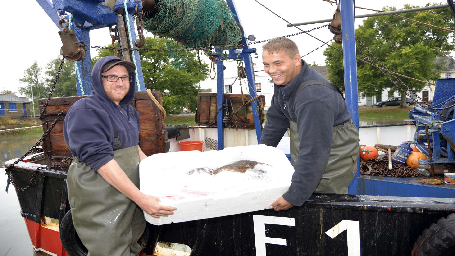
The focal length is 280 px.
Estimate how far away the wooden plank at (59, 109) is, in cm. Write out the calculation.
Edge pixels: (45, 109), (69, 108)
Actual size ~ 31.3 cm
Size in the image = sqrt((69 - 45)**2 + (109 - 108)**2) = 24 px
Distance = focal length * actual size / size in the image = 280 * 31.3 / 24 = 365.2 cm
